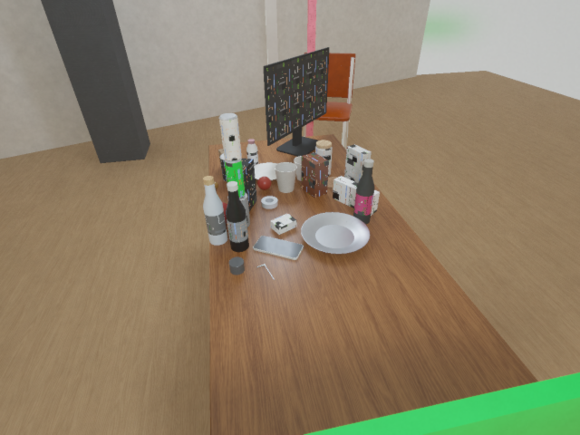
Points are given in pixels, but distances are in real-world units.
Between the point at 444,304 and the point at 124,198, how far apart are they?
7.829ft

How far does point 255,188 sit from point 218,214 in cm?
27.6

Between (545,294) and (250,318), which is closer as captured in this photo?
(250,318)

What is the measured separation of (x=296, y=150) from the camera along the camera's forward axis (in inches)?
66.72

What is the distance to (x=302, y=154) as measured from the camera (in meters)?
1.658

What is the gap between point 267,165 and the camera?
1.555 m

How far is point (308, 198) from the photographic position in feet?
4.386

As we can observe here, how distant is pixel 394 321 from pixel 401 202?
5.707 feet

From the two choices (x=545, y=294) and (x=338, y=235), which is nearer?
(x=338, y=235)

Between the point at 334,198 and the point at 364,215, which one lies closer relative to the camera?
the point at 364,215

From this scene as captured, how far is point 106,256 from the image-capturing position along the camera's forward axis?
202.0cm

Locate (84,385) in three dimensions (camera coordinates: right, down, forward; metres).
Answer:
(-0.827, 0.678, 1.367)

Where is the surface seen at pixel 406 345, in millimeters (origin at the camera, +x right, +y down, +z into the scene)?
(273, 300, 794)

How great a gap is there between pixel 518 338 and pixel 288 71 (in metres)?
1.564

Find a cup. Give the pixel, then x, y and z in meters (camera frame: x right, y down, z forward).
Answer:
(285,178), at (-0.016, -0.154, 1.328)

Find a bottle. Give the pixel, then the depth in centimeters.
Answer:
[214,214], 104.0 centimeters

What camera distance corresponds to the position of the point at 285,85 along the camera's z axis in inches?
58.26

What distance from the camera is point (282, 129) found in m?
1.566

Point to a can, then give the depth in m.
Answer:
[236,175], 1.059 m

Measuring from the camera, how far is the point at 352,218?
1.186 metres

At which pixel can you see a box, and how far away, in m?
[283, 224], 1.147 m
